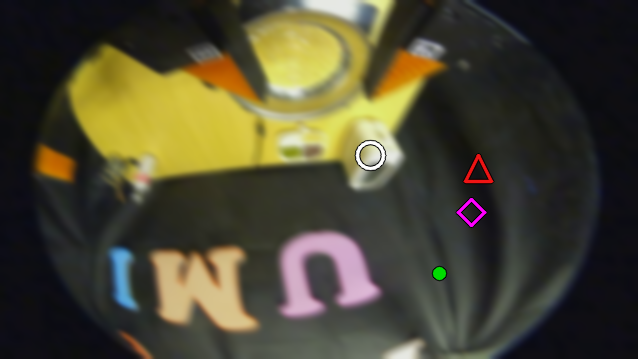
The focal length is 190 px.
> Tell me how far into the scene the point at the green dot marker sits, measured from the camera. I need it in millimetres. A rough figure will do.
519 mm
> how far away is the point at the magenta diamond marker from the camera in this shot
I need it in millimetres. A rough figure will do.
487 mm
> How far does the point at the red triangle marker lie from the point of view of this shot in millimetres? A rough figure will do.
461 mm
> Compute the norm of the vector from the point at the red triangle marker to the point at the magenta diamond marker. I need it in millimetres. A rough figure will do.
171 mm
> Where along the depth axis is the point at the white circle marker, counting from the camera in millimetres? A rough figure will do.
496 mm
